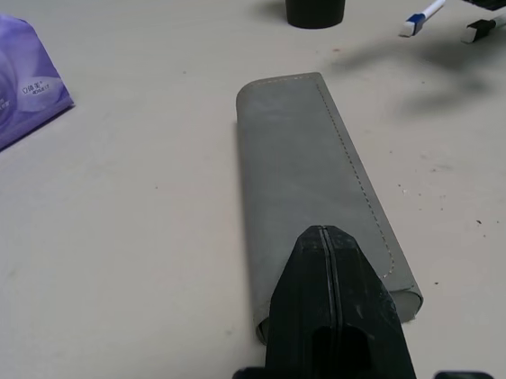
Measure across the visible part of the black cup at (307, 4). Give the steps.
Physical size: about 5.9 cm
Endpoints: (285, 4), (344, 4)
Apparent size = 344 - 285 = 59 px
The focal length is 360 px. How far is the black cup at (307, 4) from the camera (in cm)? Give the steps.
Depth = focal length * physical size / apparent size = 360 * 5.9 / 59 = 36.0 cm
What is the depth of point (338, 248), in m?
0.102
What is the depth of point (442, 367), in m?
0.123
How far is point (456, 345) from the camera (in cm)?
12.8
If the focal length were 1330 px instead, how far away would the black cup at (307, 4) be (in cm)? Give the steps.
Depth = focal length * physical size / apparent size = 1330 * 5.9 / 59 = 133.0 cm
